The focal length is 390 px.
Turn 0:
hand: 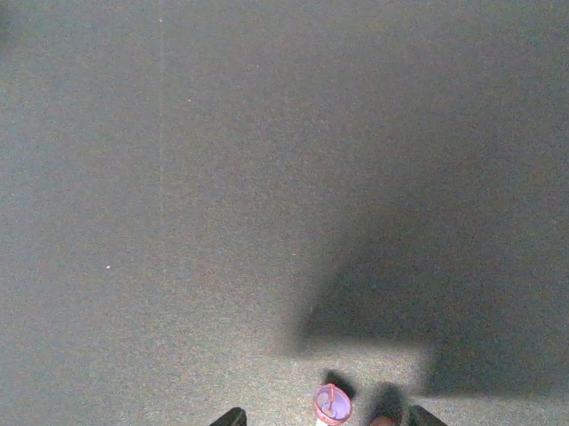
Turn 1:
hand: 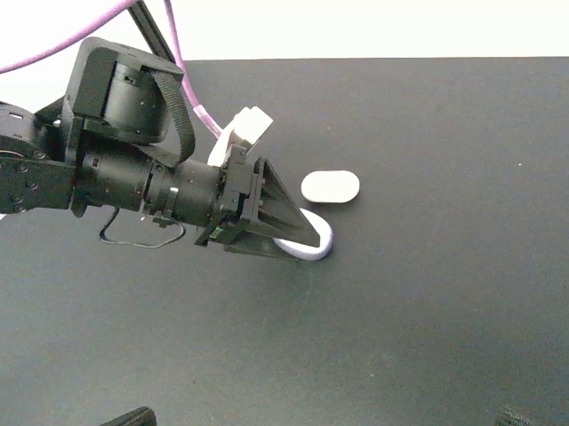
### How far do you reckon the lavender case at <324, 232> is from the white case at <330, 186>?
Looks like 0.074 m.

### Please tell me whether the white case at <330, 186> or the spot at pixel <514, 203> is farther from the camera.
I'd go with the white case at <330, 186>.

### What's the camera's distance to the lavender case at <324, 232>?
It's 0.375 m away.

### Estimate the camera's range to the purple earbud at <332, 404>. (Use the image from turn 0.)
Roughly 0.122 m.

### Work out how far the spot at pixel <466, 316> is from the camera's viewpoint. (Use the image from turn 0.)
I'd estimate 0.111 m.

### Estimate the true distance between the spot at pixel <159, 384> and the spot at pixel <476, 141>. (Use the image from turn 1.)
About 0.419 m, straight-line.

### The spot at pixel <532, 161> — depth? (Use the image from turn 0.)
Close to 0.105 m.

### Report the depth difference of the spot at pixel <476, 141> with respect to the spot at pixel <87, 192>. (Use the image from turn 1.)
About 0.158 m.

